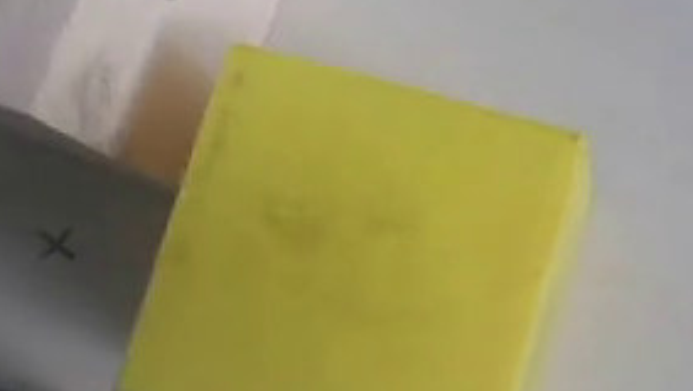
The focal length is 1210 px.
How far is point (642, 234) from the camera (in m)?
0.23
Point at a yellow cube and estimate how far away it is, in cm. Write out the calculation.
Location: (367, 244)
Edge pixels: (168, 230), (540, 332)
Span in the image = sqrt((540 - 168)^2 + (332 - 230)^2) = 386 px
Real span ≈ 5.9 cm
Distance from the camera = focal length * real span / span in the image = 1210 * 5.9 / 386 = 18.5 cm
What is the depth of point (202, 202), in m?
0.19
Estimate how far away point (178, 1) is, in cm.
21.1
